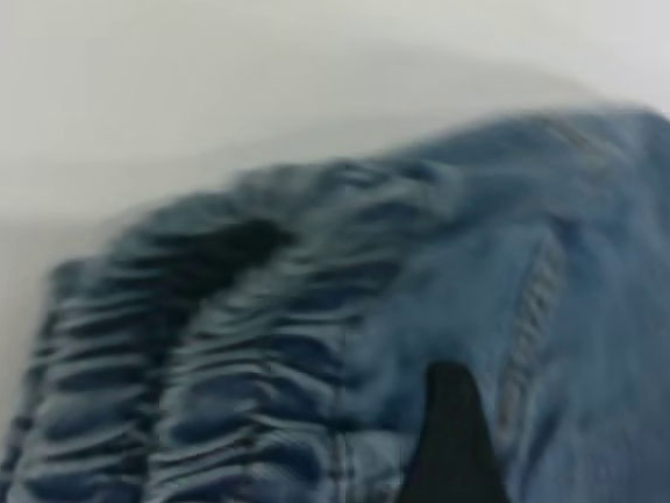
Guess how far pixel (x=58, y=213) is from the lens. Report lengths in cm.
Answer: 26.5cm
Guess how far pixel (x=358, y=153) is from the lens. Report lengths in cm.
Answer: 31.7cm
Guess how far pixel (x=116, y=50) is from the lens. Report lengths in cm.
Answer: 28.7cm
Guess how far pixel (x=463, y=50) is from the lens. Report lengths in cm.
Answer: 35.5cm
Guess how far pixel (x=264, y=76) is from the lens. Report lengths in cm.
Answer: 30.9cm
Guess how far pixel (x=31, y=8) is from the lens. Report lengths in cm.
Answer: 27.8cm
